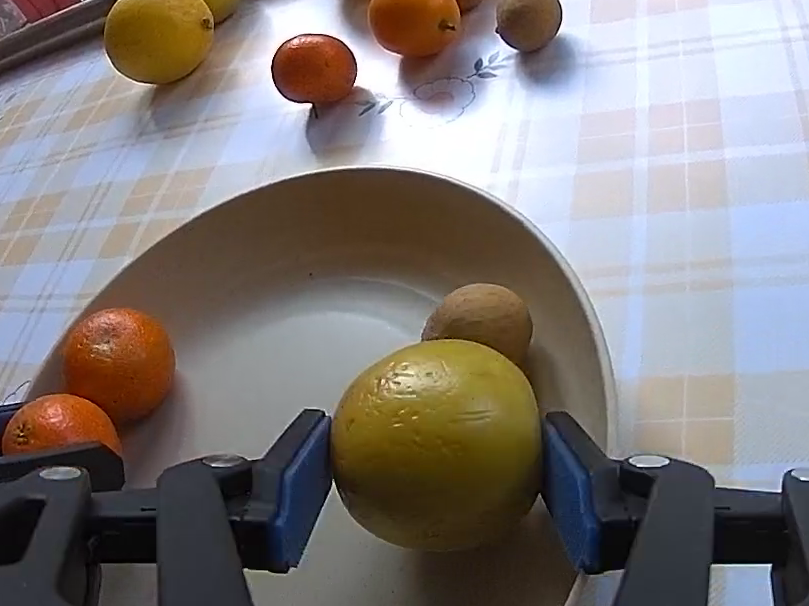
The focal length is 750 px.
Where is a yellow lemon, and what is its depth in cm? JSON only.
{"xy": [438, 431], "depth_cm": 12.3}
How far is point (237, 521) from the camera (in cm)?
9.1
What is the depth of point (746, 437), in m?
0.162
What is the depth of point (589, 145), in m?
0.243
